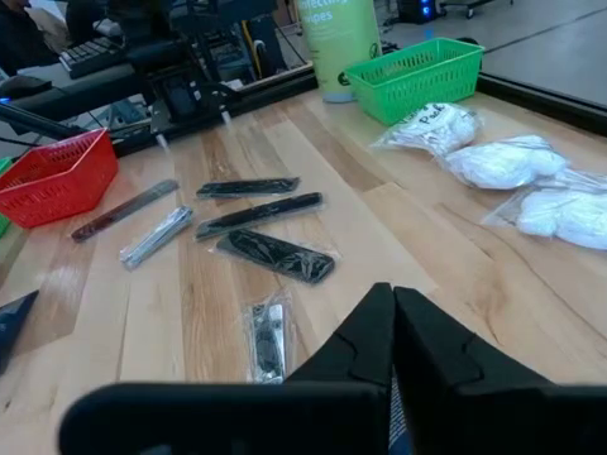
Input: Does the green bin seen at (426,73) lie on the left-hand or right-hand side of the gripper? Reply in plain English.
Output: With respect to the fingers, the green bin seen at (426,73) is located on the right.
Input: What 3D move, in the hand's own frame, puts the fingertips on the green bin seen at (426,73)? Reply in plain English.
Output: Using the gripper's own axes, the move from the fingertips to the green bin seen at (426,73) is 7.5 cm to the right, 5.8 cm up and 42.2 cm forward.
